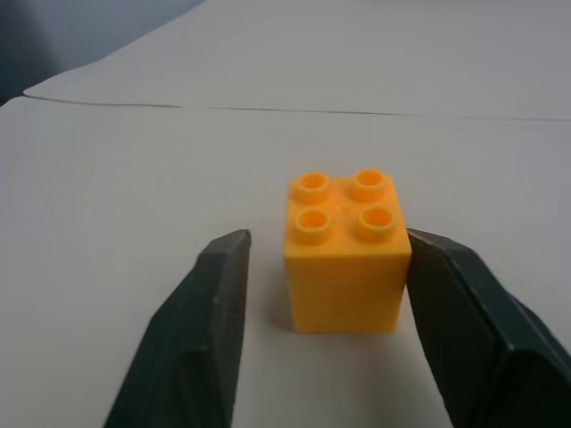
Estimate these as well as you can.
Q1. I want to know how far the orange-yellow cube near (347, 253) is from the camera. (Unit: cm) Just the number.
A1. 8.3

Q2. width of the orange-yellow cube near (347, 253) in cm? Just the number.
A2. 3.0

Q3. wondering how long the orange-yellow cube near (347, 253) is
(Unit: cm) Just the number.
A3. 4.5

